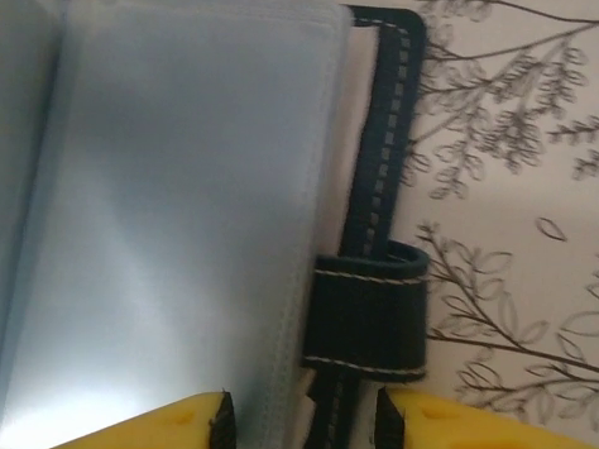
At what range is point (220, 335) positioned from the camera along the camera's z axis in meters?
0.088

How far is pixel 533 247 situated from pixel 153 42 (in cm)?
7.9

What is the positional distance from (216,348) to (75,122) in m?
0.051

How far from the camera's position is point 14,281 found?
0.099 metres

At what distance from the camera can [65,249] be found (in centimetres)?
9.5

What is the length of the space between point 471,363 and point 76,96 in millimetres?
90

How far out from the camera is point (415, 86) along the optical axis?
0.302 ft

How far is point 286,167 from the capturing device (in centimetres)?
8.6

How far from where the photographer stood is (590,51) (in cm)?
8.7

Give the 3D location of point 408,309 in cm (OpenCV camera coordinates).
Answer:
(1.9, 1.4, 8.4)

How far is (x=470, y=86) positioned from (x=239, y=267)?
0.054 m

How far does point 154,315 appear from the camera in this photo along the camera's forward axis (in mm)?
91

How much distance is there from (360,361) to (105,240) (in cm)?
5.2

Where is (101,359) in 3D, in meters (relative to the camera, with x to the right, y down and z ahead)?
(-0.038, 0.026, 0.094)

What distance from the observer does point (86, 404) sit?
9.5 centimetres

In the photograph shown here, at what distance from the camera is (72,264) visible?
0.095m

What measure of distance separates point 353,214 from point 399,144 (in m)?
0.016

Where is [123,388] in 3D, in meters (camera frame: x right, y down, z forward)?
(-0.033, 0.031, 0.093)
